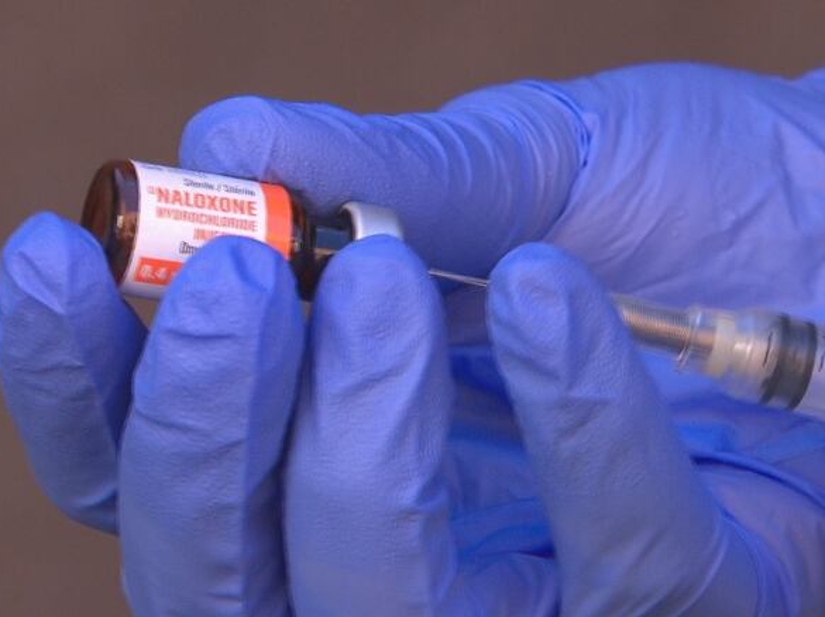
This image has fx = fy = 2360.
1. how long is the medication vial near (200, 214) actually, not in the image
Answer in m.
0.033
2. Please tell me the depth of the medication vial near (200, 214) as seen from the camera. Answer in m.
0.243
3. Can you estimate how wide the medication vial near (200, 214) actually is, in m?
0.014
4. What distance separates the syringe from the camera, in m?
0.278
